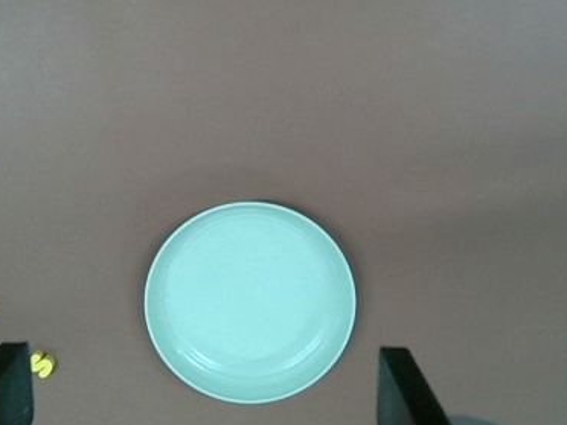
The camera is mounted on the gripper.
Is it a move to the right to line the TCP up with the blue plate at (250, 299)? Write 1 for yes and 0 for no. -> 1
How far ahead of the fingertips is the blue plate, measured along the gripper's pointing direction? (in centimeters) Roughly is fine. Leave out the unit. -> 39
